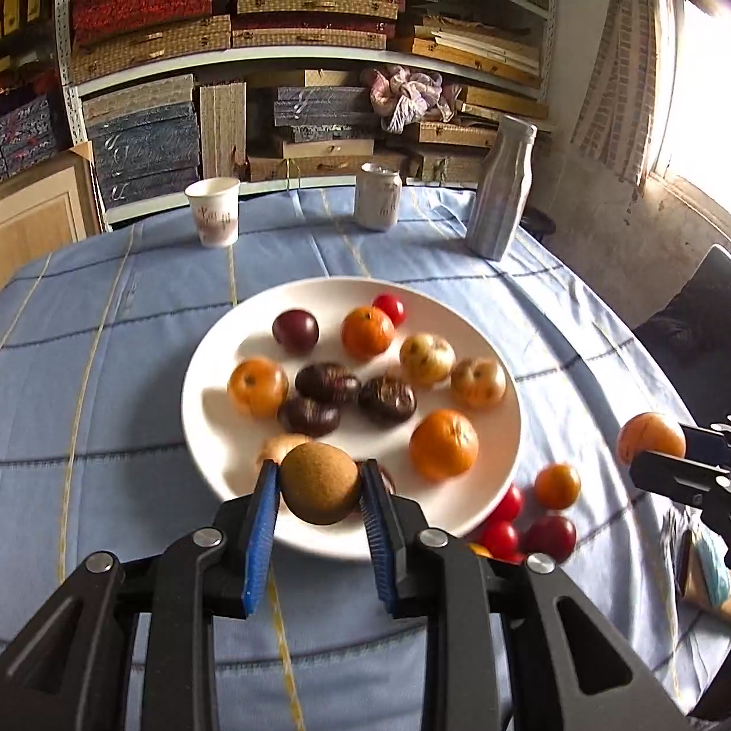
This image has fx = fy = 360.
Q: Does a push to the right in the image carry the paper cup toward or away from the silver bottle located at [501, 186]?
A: Toward
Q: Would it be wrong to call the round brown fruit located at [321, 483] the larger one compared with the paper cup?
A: Yes
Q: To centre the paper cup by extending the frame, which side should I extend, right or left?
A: Left
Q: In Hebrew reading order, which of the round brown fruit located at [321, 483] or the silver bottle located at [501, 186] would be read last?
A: The round brown fruit
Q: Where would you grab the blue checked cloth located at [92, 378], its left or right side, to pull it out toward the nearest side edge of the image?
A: Left
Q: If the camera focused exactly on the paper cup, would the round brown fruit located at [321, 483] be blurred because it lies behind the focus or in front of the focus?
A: In front of the focus
